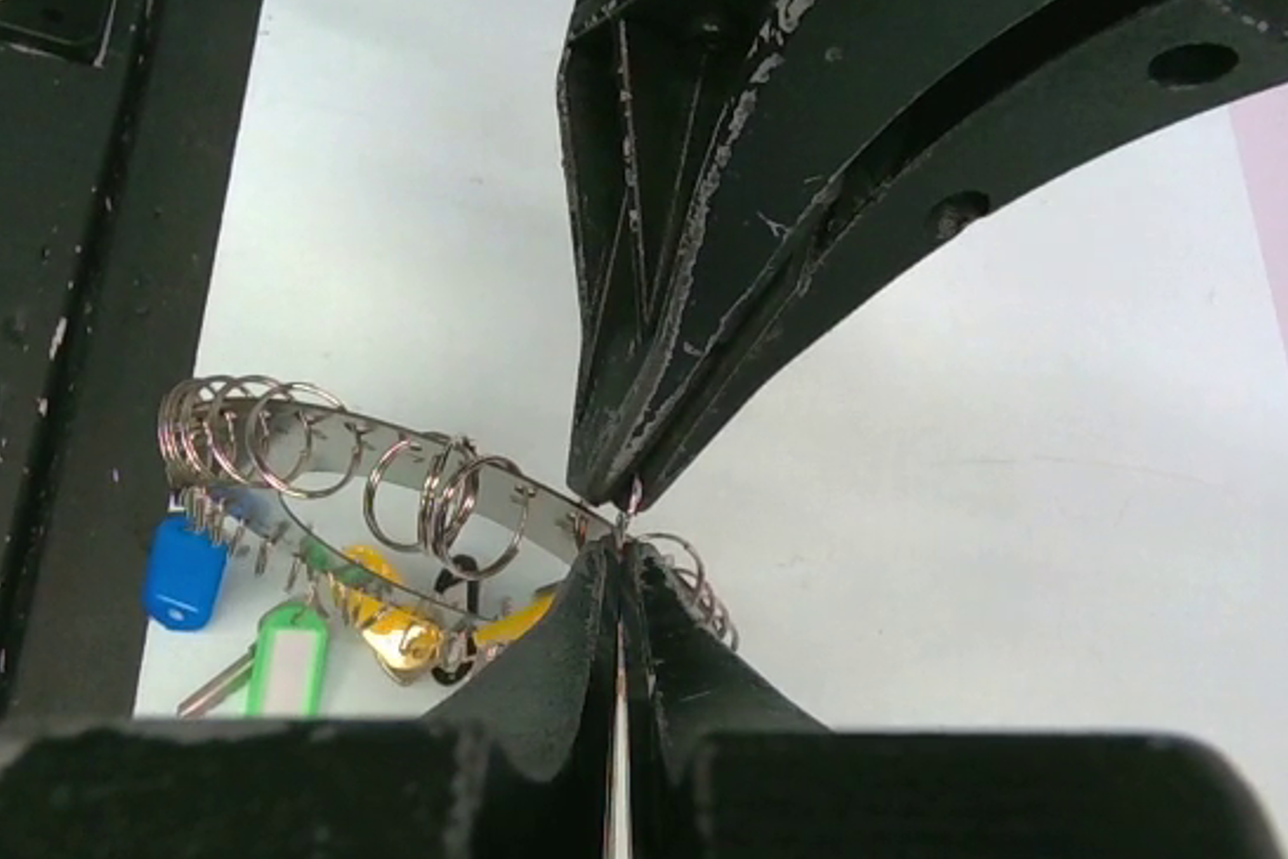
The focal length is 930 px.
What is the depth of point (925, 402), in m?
0.484
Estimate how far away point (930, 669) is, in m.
0.436
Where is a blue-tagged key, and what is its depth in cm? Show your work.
Pixel: (185, 569)
Opposite edges: (150, 566), (219, 581)
Size in the image = sqrt((219 - 150)^2 + (581 - 566)^2) = 71 px
Real size ≈ 2.1 cm
Distance from the camera = focal length * real size / size in the image = 930 * 2.1 / 71 = 27.5 cm
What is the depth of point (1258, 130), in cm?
70.4
